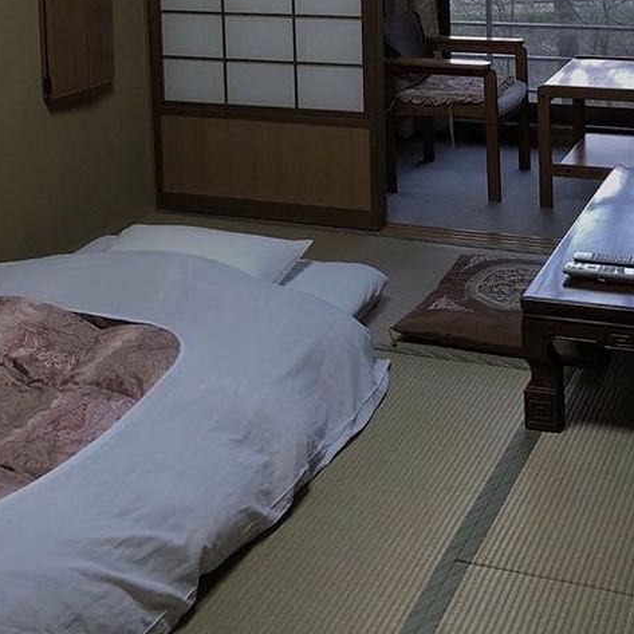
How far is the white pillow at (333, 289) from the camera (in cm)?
435.2
